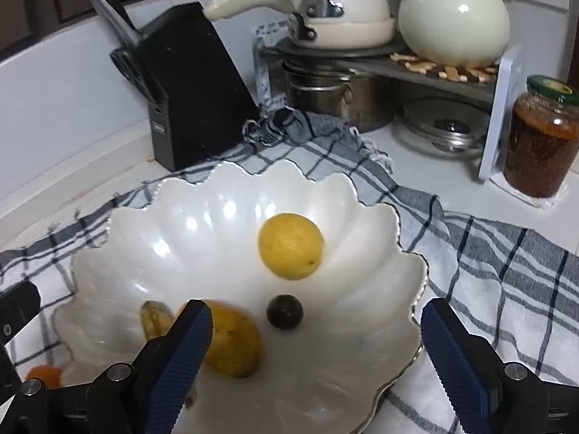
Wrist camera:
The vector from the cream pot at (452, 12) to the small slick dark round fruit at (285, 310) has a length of 38 centimeters.
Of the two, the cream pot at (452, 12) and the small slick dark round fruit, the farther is the cream pot.
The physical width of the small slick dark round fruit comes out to 3 centimeters.
